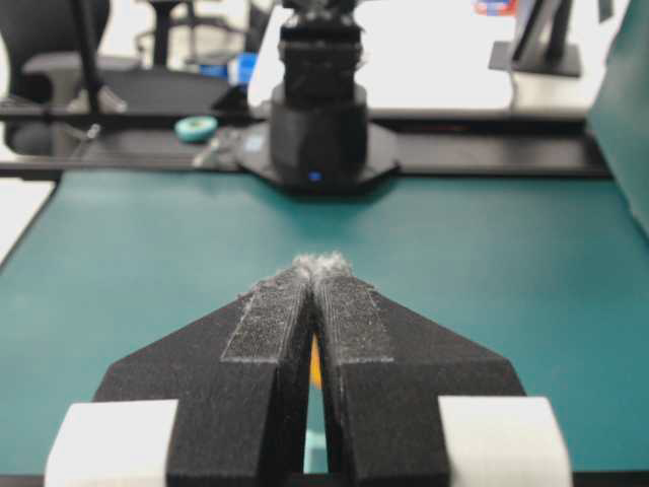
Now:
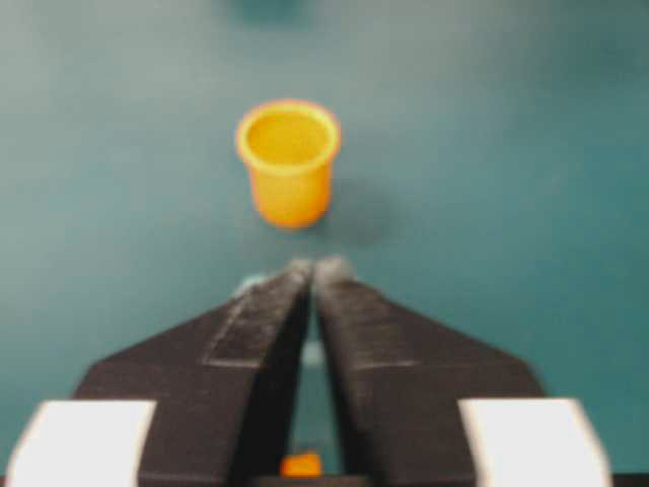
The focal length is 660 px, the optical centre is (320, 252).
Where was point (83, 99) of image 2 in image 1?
[165, 288]
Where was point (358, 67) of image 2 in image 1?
[388, 278]
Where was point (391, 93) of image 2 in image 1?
[415, 299]
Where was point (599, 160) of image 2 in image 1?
[590, 361]
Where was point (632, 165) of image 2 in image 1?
[618, 367]
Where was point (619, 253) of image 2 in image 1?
[609, 434]
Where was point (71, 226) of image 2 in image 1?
hidden
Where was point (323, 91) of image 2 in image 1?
hidden
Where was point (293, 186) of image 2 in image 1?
hidden
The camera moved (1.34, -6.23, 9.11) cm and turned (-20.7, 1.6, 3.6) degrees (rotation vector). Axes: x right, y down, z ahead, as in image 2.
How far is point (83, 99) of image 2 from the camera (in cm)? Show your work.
Match in image 1: (165, 288)
Lens distortion: small
Without the rotation = (165, 288) rotated by (20.7, -1.6, -3.6) degrees = (133, 54)
Shift in x = 133 - 83 = 50 px
Pixels from centre = 133 - 320 = -187 px
Depth = (focal length · move right - pixels from centre · move ahead) / shift = (660 · 1.34 - (-187) · 9.11) / 50 = (884.4 - (-1703.57)) / 50 = 2587.97 / 50 = 51.8 cm
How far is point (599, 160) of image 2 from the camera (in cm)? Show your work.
Match in image 1: (590, 361)
Lens distortion: small
Without the rotation = (590, 361) rotated by (20.7, -1.6, -3.6) degrees = (570, 103)
Shift in y = 103 - 160 = -57 px
Pixels from centre = 103 - 252 = -149 px
Depth = (focal length · move down - pixels from centre · move ahead) / shift = (660 · (-6.23) - (-149) · 9.11) / (-57) = (-4111.8 - (-1357.39)) / (-57) = -2754.41 / (-57) = 48.3 cm
